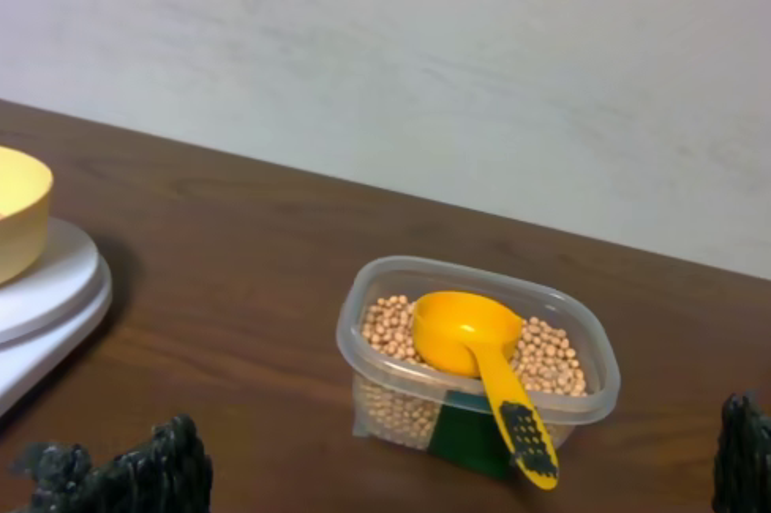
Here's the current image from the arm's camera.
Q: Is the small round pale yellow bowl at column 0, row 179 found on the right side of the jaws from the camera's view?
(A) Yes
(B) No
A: B
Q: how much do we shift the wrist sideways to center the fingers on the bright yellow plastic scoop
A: Left: 0.3 cm.
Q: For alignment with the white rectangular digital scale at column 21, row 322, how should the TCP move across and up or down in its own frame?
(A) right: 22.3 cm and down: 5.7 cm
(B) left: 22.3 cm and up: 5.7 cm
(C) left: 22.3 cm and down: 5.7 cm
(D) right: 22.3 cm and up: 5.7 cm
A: C
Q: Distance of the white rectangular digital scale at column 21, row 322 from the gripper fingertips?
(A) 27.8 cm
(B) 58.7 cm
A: A
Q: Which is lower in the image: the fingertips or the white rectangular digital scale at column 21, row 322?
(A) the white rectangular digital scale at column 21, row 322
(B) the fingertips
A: B
